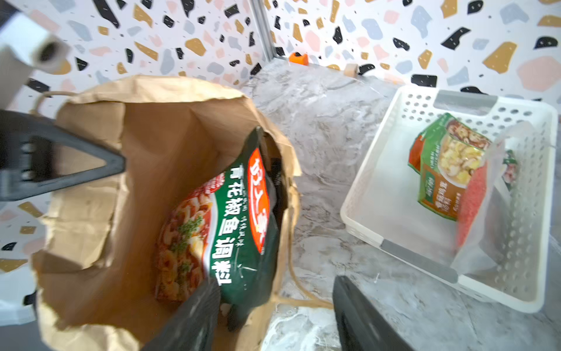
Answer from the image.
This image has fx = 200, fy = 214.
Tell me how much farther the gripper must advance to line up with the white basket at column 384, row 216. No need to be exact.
I'd say 22cm.

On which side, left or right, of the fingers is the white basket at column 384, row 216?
Right!

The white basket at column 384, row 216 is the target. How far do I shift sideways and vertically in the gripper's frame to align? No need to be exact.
It's 19cm to the right and 13cm down in the gripper's frame.

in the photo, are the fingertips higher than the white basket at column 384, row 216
No.

